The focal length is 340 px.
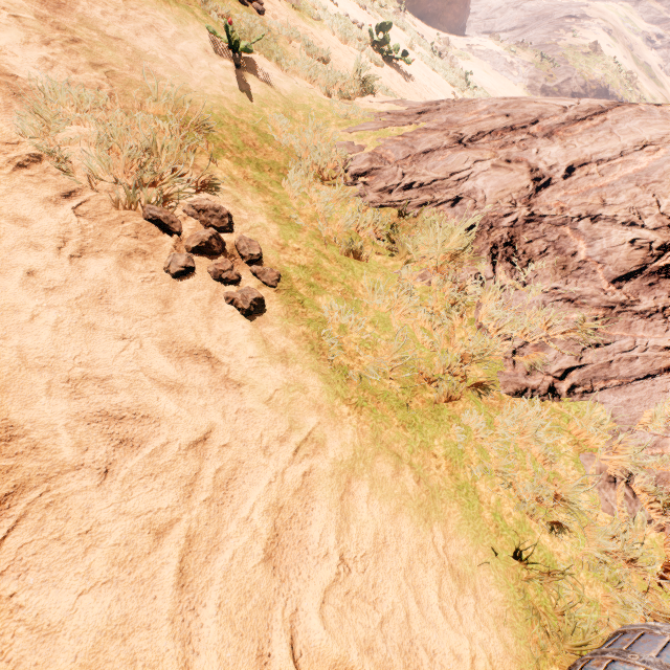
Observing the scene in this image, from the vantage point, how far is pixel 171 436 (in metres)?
1.19

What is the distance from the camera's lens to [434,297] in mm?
2398

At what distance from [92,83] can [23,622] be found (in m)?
2.72

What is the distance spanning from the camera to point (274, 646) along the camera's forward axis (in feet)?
3.14

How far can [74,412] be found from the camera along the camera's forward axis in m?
1.11

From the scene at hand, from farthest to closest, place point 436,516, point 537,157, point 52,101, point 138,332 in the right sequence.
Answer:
1. point 537,157
2. point 52,101
3. point 436,516
4. point 138,332

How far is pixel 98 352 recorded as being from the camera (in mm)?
1246

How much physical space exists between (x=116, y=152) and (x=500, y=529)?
280 cm

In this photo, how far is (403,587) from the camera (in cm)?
123

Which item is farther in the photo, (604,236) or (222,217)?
(604,236)

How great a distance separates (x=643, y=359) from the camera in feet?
7.02

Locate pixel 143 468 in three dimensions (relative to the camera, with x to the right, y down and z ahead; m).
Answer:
(-0.62, 0.44, 1.09)

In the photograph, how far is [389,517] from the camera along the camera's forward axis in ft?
4.50

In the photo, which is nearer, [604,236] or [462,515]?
[462,515]

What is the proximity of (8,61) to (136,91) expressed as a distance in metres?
0.65

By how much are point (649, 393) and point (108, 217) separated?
3.22m

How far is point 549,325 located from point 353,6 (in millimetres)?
13657

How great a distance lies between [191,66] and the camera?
2.93 m

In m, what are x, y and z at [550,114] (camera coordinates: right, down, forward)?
(1.85, -1.90, 2.88)

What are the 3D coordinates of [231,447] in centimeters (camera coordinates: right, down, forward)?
(-39, 42, 126)

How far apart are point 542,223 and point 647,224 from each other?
666 mm

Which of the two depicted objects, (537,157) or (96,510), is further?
(537,157)

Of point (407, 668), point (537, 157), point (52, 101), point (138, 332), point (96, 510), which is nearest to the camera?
point (96, 510)
